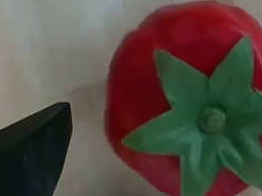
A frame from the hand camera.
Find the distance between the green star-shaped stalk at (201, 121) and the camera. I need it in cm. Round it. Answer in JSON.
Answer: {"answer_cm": 9}
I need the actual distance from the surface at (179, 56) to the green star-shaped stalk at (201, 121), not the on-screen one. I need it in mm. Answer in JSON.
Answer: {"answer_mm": 18}
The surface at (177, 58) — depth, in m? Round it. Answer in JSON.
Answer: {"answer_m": 0.09}
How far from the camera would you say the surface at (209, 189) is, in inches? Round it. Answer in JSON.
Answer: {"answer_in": 4}
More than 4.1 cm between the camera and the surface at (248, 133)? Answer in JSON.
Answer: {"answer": true}
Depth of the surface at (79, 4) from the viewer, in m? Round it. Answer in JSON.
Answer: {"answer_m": 0.14}
